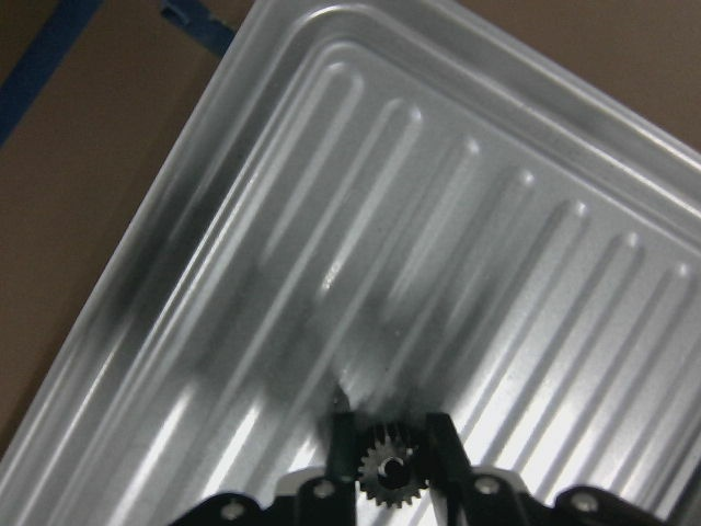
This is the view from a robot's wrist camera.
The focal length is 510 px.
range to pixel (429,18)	6.0 inches.
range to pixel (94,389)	6.0 inches.
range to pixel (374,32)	6.0 inches.
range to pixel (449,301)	6.3 inches.
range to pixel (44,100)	5.9 inches.
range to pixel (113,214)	6.0 inches.
